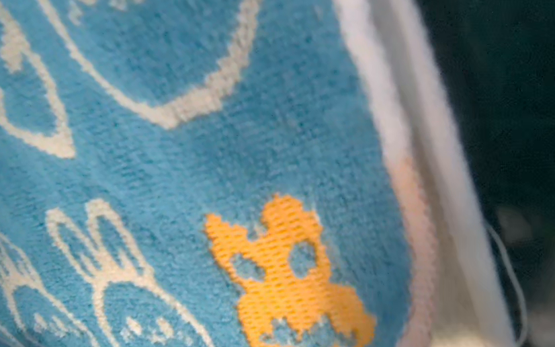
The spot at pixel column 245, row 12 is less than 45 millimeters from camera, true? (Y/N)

N

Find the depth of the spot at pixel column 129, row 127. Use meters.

About 0.099 meters from the camera.

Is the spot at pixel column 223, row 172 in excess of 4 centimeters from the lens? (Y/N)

Y

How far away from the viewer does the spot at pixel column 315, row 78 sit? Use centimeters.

7.6 centimeters from the camera.

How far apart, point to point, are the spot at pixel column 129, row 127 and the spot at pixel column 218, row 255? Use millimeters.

It's about 33 millimeters.

